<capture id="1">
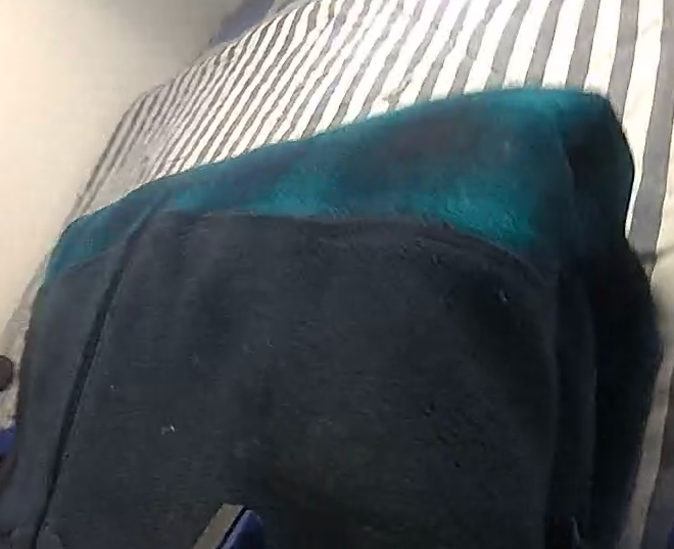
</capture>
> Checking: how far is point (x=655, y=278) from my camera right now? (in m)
about 0.175 meters
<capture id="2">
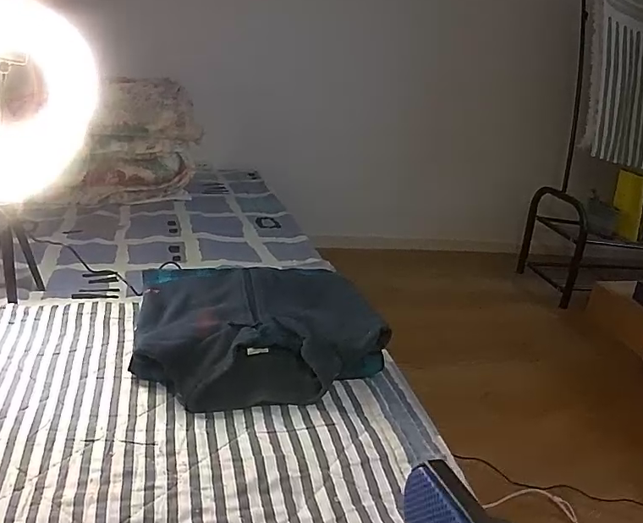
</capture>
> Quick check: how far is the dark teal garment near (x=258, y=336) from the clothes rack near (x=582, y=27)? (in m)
about 2.171 meters
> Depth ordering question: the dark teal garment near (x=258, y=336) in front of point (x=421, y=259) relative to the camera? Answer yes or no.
yes
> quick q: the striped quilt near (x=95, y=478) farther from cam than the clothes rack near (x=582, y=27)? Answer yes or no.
no
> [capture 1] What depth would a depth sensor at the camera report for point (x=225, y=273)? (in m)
about 0.166 meters
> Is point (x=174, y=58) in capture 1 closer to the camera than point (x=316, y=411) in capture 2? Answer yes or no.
no
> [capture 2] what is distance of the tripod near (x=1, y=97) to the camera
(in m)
about 0.722 meters
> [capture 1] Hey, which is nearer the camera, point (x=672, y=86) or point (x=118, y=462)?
point (x=118, y=462)
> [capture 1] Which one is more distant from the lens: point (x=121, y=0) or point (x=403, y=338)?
point (x=121, y=0)
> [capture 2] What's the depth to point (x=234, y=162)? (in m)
about 1.877 meters
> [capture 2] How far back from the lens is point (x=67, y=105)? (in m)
about 0.776 meters
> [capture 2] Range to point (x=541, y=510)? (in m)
about 0.882 meters
